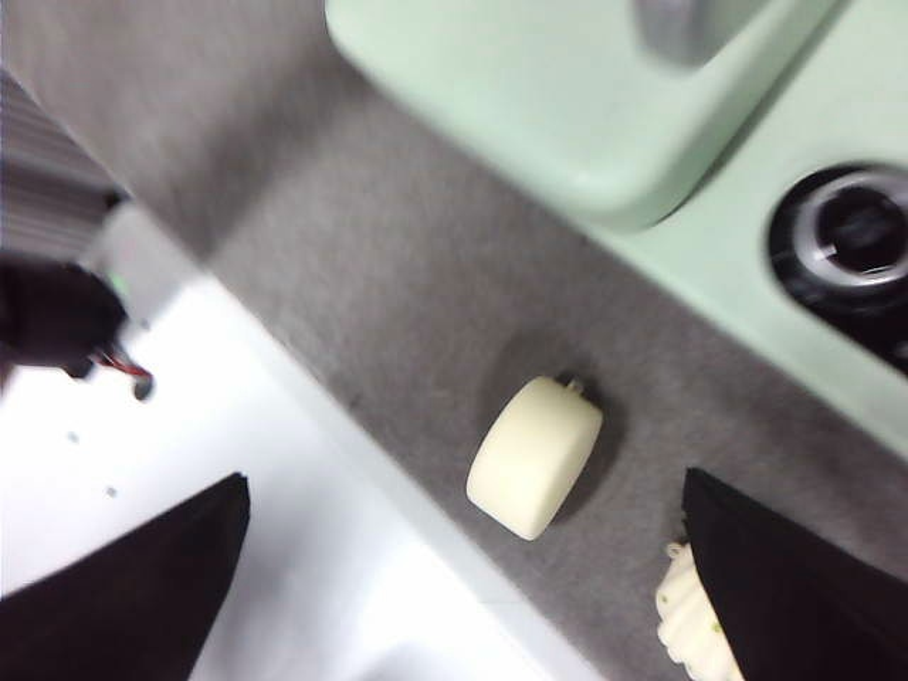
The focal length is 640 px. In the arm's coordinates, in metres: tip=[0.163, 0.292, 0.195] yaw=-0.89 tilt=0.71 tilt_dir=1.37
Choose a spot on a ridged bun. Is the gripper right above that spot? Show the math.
Ridged bun: pixel (694, 626)
Spot straight below the gripper: (654, 467)
Gap right in the picture: about 0.017 m
Gap up in the picture: about -0.056 m
Picture right, in the arm's axes = (cos(yaw), sin(yaw)) = (cos(-0.89), sin(-0.89)) = (0.629, -0.777)
Picture up, in the arm's axes = (-sin(yaw), cos(yaw)) = (0.777, 0.629)
Move = gap right * picture right + gap up * picture up = 0.017 * (0.629, -0.777) + (-0.056) * (0.777, 0.629) = (-0.033, -0.048) m
Goal = tip + move = (0.163, 0.292) + (-0.033, -0.048) = (0.130, 0.244) m
Length of the move = sqrt((-0.033)^2 + (-0.048)^2) = 0.058 m
Lined up (within 0.02 m)? 0.058 >= 0.02, so no
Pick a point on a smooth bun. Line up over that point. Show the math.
Smooth bun: pixel (534, 456)
Spot straight below the gripper: (654, 467)
Gap right in the picture: about -0.035 m
Gap up in the picture: about 0.004 m
Picture right, in the arm's axes = (cos(yaw), sin(yaw)) = (cos(-0.89), sin(-0.89)) = (0.629, -0.777)
Picture up, in the arm's axes = (-sin(yaw), cos(yaw)) = (0.777, 0.629)
Move = gap right * picture right + gap up * picture up = -0.035 * (0.629, -0.777) + 0.004 * (0.777, 0.629) = (-0.019, 0.030) m
Goal = tip + move = (0.163, 0.292) + (-0.019, 0.030) = (0.144, 0.322) m
Length of the move = sqrt((-0.019)^2 + 0.030^2) = 0.036 m
Lined up before the move (within 0.02 m)? 0.036 >= 0.02, so no
